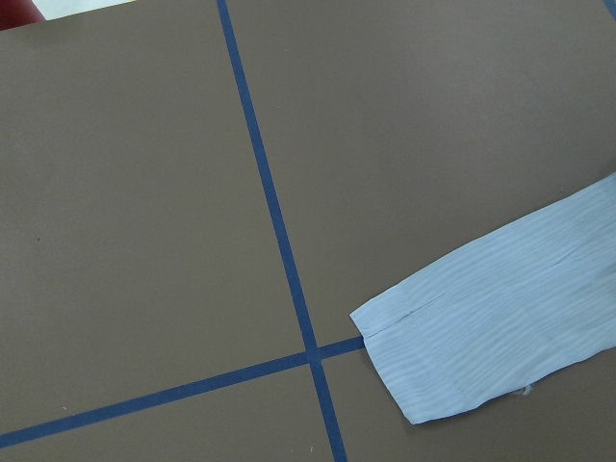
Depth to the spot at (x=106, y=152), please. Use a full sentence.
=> From the viewpoint of this photo, the spot at (x=106, y=152) is 420mm away.
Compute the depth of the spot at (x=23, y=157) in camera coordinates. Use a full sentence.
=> Along the camera's viewing axis, the spot at (x=23, y=157) is 419mm out.
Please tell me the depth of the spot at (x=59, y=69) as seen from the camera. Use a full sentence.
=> The camera is separated from the spot at (x=59, y=69) by 447mm.
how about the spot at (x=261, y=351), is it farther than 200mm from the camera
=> yes
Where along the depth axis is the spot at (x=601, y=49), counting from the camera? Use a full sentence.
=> The depth of the spot at (x=601, y=49) is 453mm.
